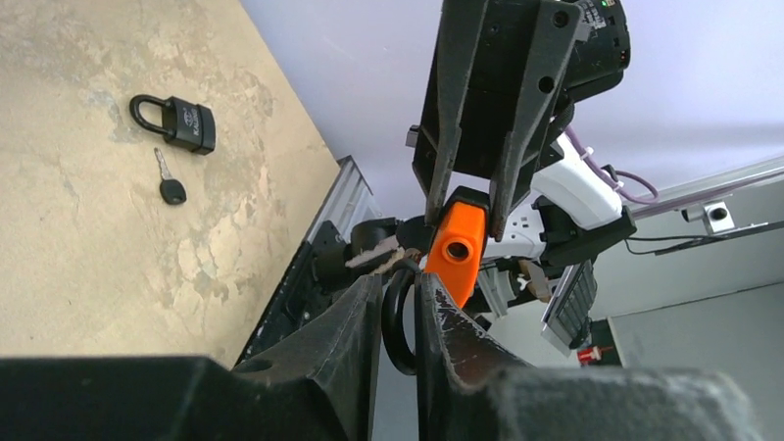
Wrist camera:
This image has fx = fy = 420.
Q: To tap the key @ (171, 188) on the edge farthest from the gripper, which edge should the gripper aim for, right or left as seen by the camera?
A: Left.
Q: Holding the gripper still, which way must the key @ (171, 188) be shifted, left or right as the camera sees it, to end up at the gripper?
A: Right.
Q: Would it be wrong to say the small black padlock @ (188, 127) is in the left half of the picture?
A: No.
